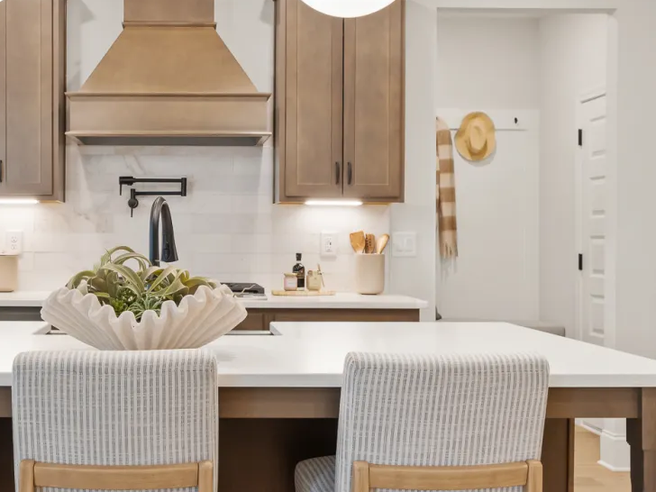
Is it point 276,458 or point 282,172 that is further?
point 282,172

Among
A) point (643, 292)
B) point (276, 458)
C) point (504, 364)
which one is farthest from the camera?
point (643, 292)

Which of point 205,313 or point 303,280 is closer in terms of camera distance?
point 205,313

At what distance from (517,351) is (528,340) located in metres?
0.29

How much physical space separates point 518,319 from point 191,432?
5064 mm

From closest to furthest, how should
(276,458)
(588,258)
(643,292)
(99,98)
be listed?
(276,458), (99,98), (643,292), (588,258)

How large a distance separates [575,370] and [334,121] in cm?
241

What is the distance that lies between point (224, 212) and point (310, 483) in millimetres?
2561

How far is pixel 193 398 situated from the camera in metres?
1.63

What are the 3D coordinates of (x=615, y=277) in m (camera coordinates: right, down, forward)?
(1.48, 0.16, 4.77)

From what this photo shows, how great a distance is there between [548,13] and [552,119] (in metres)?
1.57

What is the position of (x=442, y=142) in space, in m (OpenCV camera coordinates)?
(0.80, -0.74, 6.26)

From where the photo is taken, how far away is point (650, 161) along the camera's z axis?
478 cm

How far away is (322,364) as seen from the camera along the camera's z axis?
194cm

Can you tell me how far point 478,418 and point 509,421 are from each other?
67 millimetres

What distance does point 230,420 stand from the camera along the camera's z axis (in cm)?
216

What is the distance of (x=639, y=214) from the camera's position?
15.7 feet

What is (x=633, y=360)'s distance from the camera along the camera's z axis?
6.98 feet

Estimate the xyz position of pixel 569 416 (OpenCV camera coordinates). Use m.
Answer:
(0.53, 0.38, 2.01)

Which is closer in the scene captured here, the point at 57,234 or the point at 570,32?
the point at 57,234

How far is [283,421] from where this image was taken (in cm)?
222

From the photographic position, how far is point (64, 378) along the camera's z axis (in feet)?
5.13

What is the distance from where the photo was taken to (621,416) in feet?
6.40
